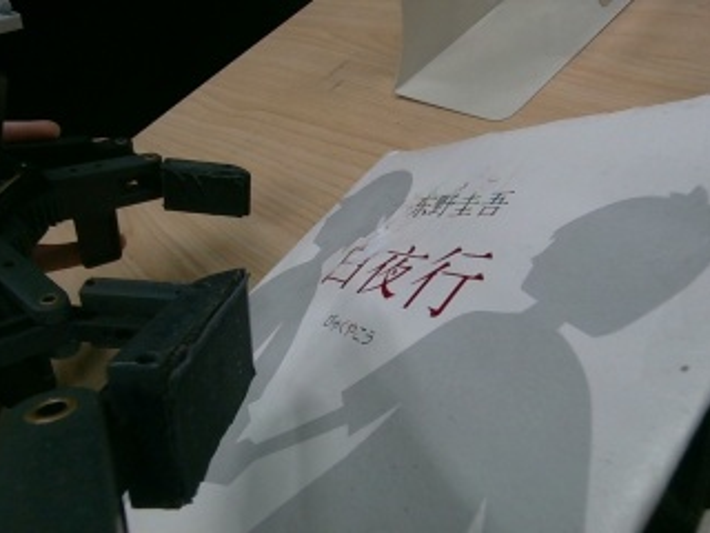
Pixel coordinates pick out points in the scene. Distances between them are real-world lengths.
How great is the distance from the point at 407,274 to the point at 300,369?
36mm

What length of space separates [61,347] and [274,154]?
0.198 m

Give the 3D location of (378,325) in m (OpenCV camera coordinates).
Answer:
(0.005, 0.013, 0.110)

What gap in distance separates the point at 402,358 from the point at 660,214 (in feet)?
0.172

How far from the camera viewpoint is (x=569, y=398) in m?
0.066

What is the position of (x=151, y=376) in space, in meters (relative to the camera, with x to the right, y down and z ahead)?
(-0.027, 0.014, 0.064)

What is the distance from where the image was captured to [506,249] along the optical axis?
9.8 centimetres

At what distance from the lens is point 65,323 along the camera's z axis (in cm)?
14.8

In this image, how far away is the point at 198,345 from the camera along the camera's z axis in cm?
7.4

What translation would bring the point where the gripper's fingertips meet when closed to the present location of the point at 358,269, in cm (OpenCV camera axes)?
(-1.3, -0.5, 3.8)

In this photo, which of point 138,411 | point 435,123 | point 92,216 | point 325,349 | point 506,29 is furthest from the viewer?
point 506,29

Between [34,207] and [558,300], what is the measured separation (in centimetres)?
19.4

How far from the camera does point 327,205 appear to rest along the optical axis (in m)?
0.260

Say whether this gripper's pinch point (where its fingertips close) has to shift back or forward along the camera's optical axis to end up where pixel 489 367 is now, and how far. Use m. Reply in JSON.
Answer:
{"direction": "back", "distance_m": 0.033}

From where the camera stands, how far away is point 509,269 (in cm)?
9.3

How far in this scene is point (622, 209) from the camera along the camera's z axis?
0.085m

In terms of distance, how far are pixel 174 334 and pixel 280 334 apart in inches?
3.18

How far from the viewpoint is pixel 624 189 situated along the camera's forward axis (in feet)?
0.291

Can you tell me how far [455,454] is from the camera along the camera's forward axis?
7.2 cm

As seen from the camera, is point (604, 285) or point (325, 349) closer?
point (604, 285)

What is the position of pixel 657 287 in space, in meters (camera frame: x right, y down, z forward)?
(0.045, 0.003, 0.069)

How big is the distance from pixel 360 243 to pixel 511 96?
5.74 inches

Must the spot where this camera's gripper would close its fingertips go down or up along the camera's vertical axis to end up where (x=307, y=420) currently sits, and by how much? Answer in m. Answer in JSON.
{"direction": "down", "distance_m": 0.025}

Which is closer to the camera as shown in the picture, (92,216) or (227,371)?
(227,371)

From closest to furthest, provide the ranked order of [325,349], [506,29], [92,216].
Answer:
[325,349] < [92,216] < [506,29]

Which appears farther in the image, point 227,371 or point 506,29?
point 506,29

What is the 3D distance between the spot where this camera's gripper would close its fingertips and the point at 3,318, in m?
0.128
